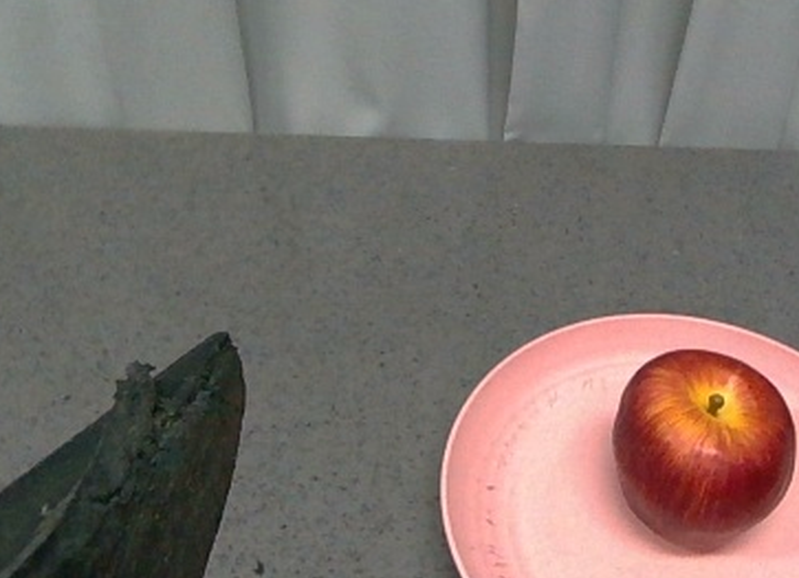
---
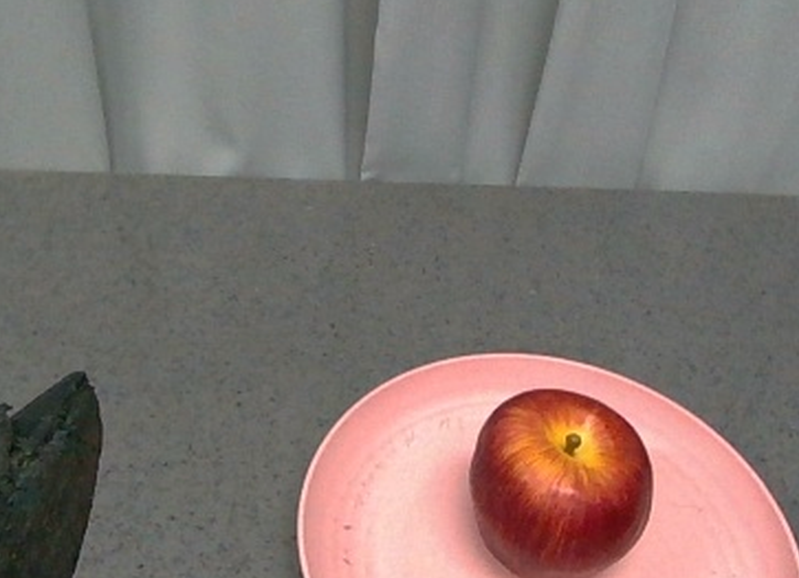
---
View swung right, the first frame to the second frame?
Yes
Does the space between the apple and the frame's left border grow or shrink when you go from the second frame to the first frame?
Grow
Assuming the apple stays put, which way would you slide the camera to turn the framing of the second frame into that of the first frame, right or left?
Left
